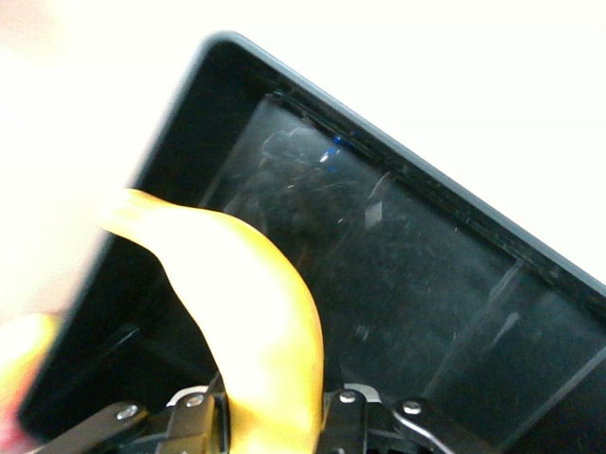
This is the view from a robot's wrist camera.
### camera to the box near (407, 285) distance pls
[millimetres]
261

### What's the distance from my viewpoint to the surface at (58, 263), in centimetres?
28.6

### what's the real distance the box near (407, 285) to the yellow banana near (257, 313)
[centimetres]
17.1

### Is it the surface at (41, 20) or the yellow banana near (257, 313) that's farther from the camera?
surface at (41, 20)

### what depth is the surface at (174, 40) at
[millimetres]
235

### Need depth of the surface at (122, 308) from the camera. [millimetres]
247

